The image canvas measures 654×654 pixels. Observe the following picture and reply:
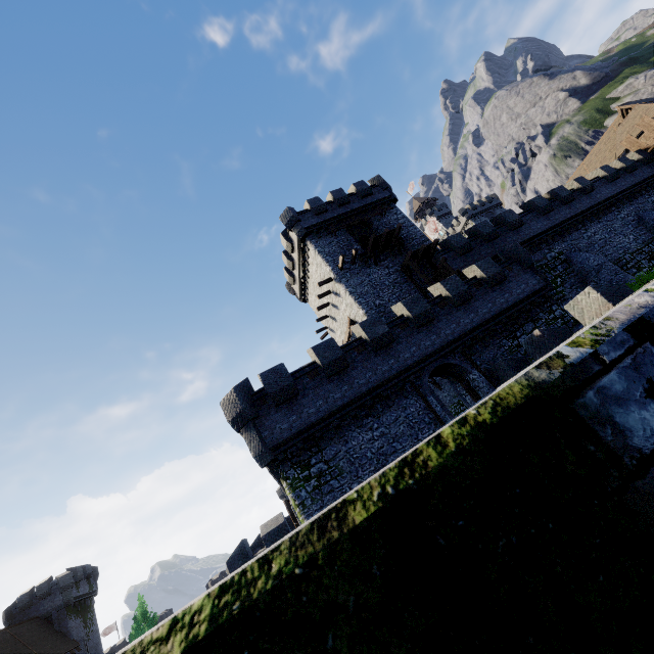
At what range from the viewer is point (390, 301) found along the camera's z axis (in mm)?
25875

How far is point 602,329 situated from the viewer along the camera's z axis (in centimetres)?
94

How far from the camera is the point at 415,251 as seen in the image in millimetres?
26312

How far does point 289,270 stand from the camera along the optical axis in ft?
117

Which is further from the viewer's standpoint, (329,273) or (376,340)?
(329,273)

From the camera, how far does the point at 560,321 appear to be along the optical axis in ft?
66.2

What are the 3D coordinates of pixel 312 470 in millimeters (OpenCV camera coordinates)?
(-687, 6658, 15164)

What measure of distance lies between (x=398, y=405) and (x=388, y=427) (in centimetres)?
130

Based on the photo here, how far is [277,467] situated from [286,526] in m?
3.90

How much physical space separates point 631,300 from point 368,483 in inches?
39.6

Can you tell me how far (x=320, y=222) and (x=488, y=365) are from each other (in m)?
18.6

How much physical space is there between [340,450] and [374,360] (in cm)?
494

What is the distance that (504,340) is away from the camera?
1927 centimetres

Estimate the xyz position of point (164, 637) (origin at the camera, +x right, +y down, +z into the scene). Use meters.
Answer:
(-0.28, 0.54, 0.57)

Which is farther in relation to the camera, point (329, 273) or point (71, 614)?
point (71, 614)

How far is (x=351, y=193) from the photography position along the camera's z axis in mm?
31578

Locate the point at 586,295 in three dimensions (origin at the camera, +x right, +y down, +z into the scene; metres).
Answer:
(9.14, -1.10, 11.54)

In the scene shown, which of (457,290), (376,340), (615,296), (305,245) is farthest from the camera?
(305,245)

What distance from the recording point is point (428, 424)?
16.5 metres

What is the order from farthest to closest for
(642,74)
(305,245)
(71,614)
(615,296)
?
(642,74) > (71,614) > (305,245) > (615,296)

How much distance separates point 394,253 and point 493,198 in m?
61.2

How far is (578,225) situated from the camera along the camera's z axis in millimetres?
28969

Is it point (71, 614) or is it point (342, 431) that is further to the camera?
point (71, 614)
